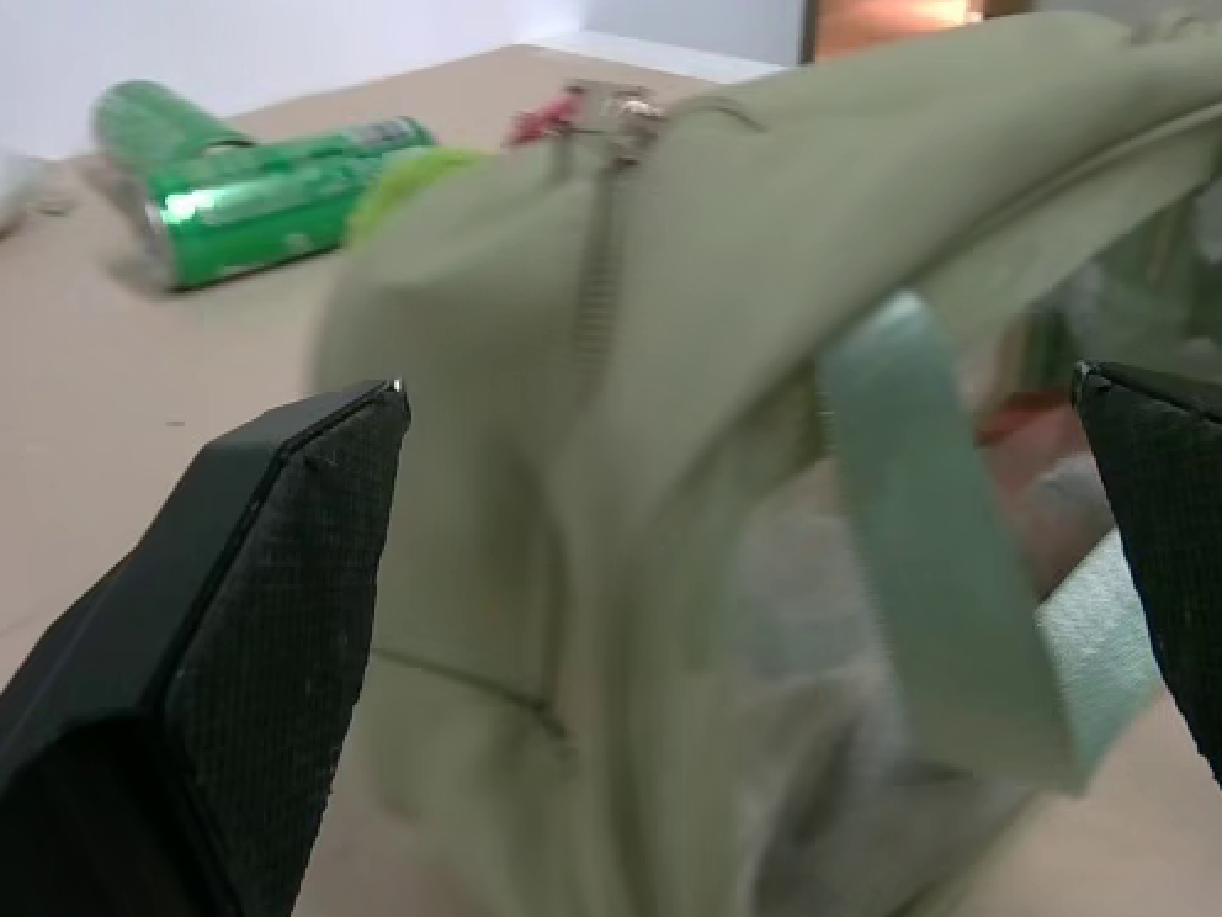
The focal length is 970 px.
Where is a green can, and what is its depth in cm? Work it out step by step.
Location: (232, 210)
Opposite edges: (275, 145), (306, 254)
Span in the image = sqrt((306 - 275)^2 + (254 - 145)^2) = 113 px
Real span: about 5.2 cm
Depth = focal length * real span / span in the image = 970 * 5.2 / 113 = 44.6 cm
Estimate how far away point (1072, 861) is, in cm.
20.1
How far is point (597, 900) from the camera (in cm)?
14.2
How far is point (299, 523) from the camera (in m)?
0.07
